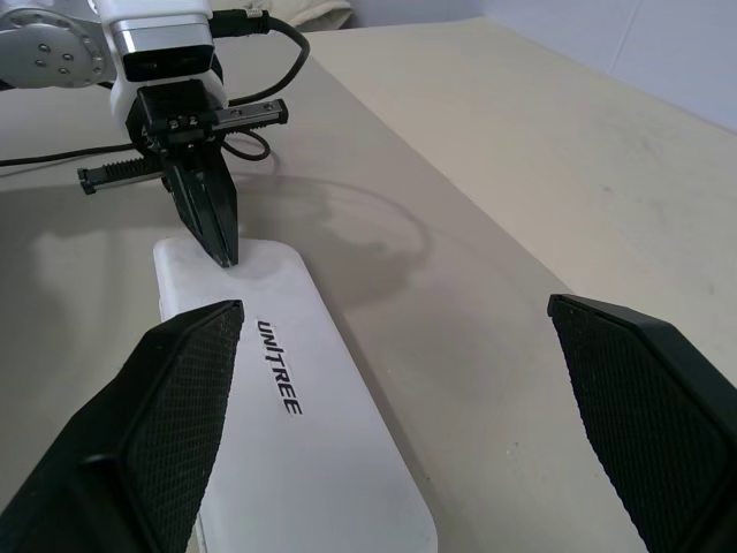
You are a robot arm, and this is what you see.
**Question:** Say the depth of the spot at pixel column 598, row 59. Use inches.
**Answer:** Close to 25.3 in.

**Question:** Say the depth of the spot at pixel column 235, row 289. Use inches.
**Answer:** Close to 9.9 in.

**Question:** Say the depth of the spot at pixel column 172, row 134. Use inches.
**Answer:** Close to 9.5 in.

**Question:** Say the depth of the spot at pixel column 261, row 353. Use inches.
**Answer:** Close to 8.7 in.

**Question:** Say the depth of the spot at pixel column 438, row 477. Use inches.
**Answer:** Close to 8.0 in.

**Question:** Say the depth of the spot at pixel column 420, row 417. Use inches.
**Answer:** Close to 8.8 in.

